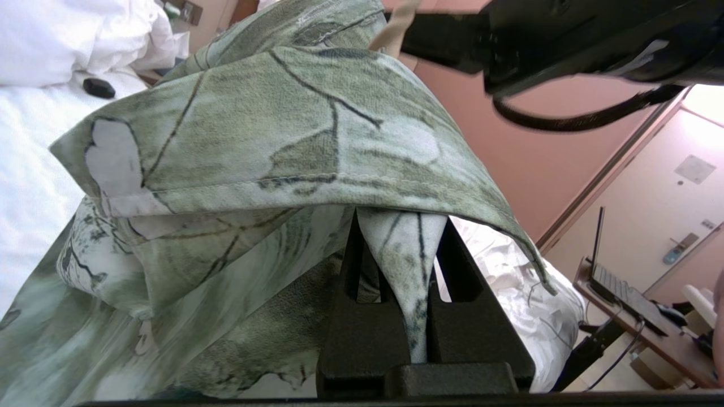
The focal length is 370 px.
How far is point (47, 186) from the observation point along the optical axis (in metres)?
0.55

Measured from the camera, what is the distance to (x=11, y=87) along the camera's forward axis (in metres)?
0.72

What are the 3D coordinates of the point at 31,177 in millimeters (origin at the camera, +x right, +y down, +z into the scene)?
(-505, -46, 551)

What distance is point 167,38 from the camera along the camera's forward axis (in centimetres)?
111.0

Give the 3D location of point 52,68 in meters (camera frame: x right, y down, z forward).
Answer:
(-0.661, -0.297, 0.768)

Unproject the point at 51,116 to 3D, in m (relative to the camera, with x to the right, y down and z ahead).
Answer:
(-0.607, -0.180, 0.704)

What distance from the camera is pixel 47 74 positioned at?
765 millimetres

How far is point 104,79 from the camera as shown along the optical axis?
92.2 centimetres

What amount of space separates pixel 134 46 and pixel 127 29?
0.177 feet

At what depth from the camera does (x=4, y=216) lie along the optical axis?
0.47 metres

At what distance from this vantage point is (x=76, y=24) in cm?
80.5

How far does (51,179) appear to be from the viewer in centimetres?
56.8

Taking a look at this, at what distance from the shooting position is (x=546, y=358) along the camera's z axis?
1064 mm
